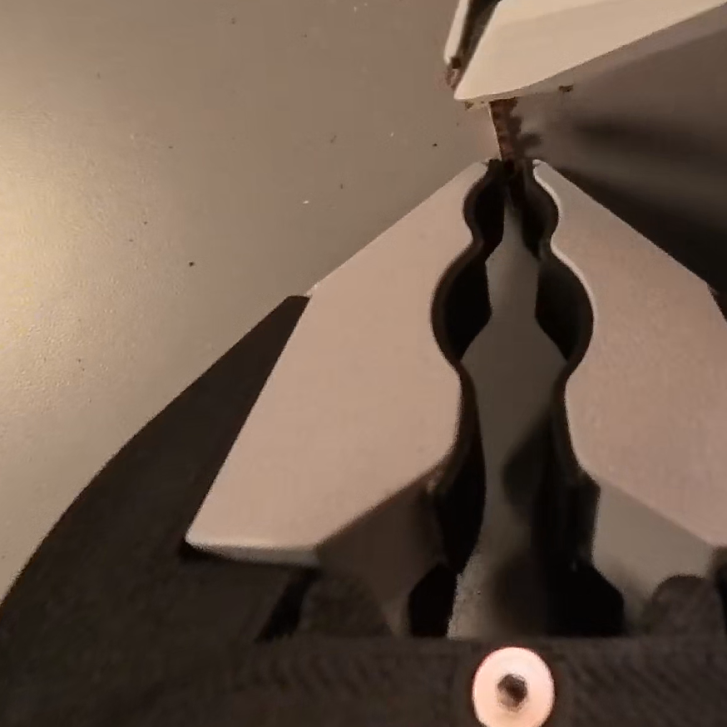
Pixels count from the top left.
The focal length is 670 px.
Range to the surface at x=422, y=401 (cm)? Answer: 8.2 cm.
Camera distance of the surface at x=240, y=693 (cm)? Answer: About 5.9 cm from the camera.
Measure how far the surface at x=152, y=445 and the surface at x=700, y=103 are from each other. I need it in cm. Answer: 12.9 cm
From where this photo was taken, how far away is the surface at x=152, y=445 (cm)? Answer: 8.4 cm or so.
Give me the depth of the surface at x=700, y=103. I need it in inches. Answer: That's 5.2 in.
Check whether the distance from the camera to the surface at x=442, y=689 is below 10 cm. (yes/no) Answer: yes
